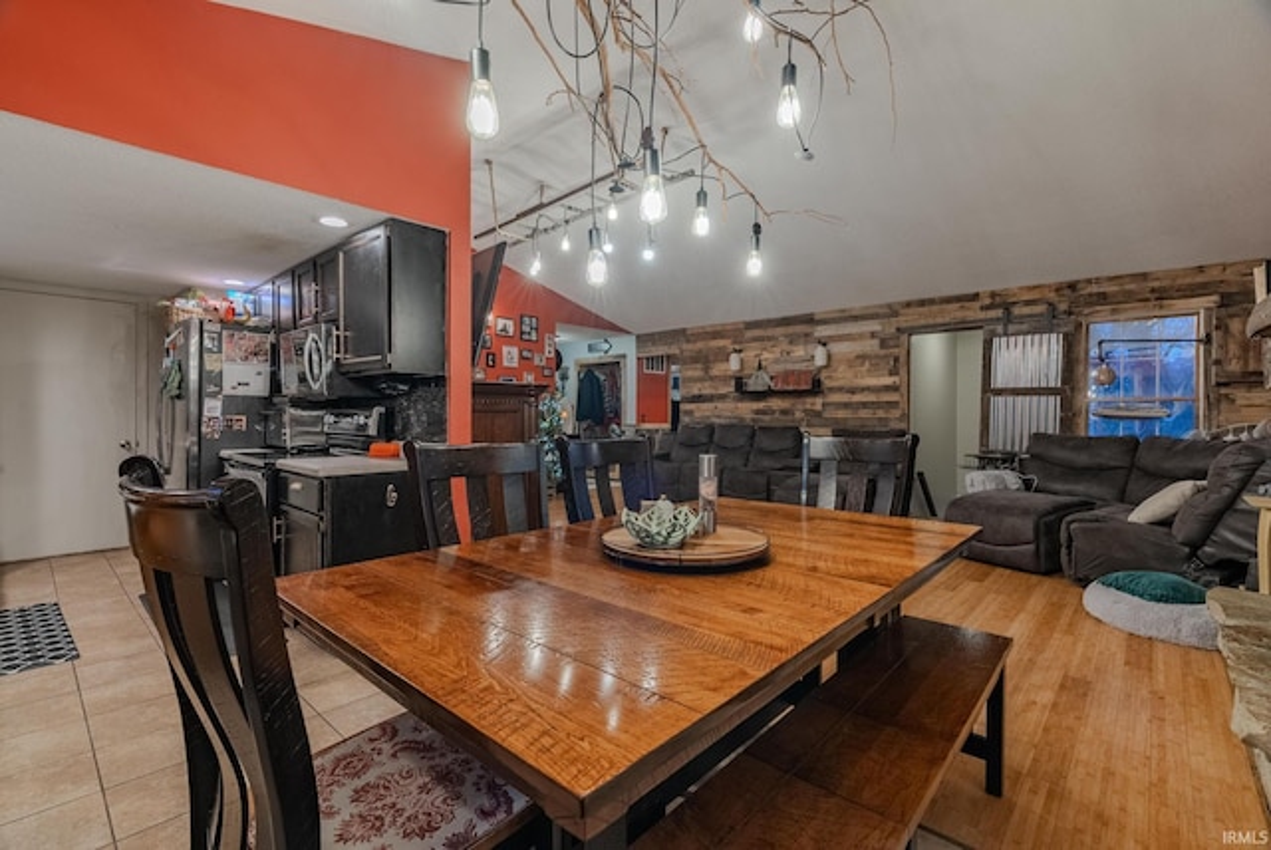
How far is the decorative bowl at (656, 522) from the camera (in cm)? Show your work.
Edges: (621, 521), (699, 521)
Physical size ≈ 19.6 cm
Size in the image = 699 - 621 = 78 px
Focal length ≈ 570 px
Distance from the camera = focal length × physical size / size in the image = 570 × 19.6 / 78 = 143.2 cm
